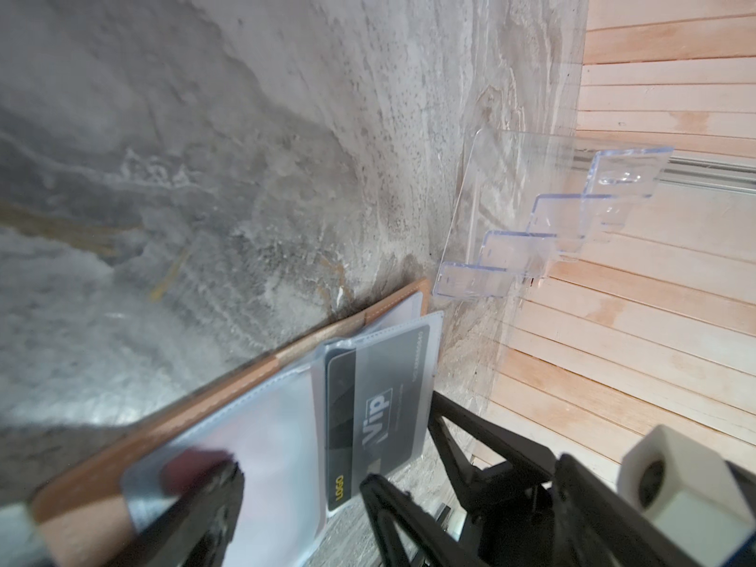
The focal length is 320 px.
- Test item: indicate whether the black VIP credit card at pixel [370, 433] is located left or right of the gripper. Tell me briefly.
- Left, that's it.
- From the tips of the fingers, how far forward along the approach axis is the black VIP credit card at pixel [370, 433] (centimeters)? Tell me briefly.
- About 4.1 centimetres along the axis.
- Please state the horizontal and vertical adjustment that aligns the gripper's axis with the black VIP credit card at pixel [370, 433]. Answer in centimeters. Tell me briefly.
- Shift 1.2 centimetres to the left and 3.4 centimetres down.
